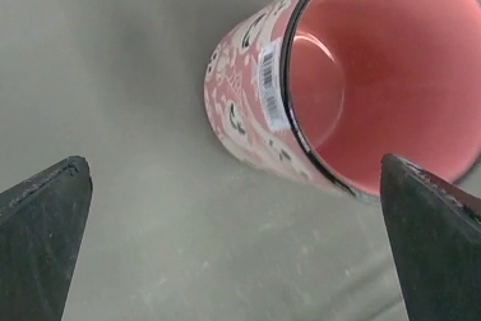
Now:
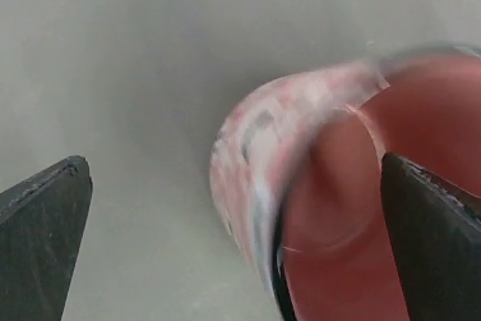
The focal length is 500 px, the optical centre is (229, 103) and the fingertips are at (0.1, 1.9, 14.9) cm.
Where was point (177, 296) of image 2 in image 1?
[175, 196]
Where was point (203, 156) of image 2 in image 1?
[194, 76]
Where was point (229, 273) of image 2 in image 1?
[221, 176]
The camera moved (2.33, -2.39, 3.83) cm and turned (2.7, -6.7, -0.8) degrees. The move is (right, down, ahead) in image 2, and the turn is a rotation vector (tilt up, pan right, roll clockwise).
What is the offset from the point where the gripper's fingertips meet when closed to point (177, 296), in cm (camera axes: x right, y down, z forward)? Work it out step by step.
Match in image 1: (175, 196)
Lens distortion: small
Without the rotation = (175, 196) rotated by (-2.7, 6.7, 0.8) degrees = (232, 220)
Shift in y = 220 - 296 = -76 px
Pixels from centre = 220 - 103 = 117 px
Depth = (focal length · move down - pixels from centre · move ahead) / shift = (500 · (-2.39) - 117 · 3.83) / (-76) = (-1195 - 448.11) / (-76) = -1643.11 / (-76) = 21.6 cm
Right of the camera = (x - centre x) · depth / focal length = (177 - 229) · 21.6 / 500 = -2.2 cm
Down from the camera = (y - centre y) · depth / focal length = (296 - 103) · 21.6 / 500 = 8.3 cm
Offset = (right, down, depth) - fingertips = (-2.2, 8.3, 21.6) - (0.1, 1.9, 14.9) = (-2.3, 6.4, 6.7) cm
Would closing now pinch that exact spot? no
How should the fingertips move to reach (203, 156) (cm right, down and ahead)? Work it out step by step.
Match in image 1: (194, 76)
Lens distortion: small
Without the rotation = (194, 76) rotated by (-2.7, 6.7, 0.8) degrees = (253, 100)
Shift in y = 100 - 156 = -56 px
Pixels from centre = 100 - 103 = -3 px
Depth = (focal length · move down - pixels from centre · move ahead) / shift = (500 · (-2.39) - (-3) · 3.83) / (-56) = (-1195 - (-11.49)) / (-56) = -1183.51 / (-56) = 21.1 cm
Right of the camera = (x - centre x) · depth / focal length = (203 - 229) · 21.1 / 500 = -1.1 cm
Down from the camera = (y - centre y) · depth / focal length = (156 - 103) · 21.1 / 500 = 2.2 cm
Offset = (right, down, depth) - fingertips = (-1.1, 2.2, 21.1) - (0.1, 1.9, 14.9) = (-1.2, 0.3, 6.2) cm
Would closing now pinch that exact spot? no
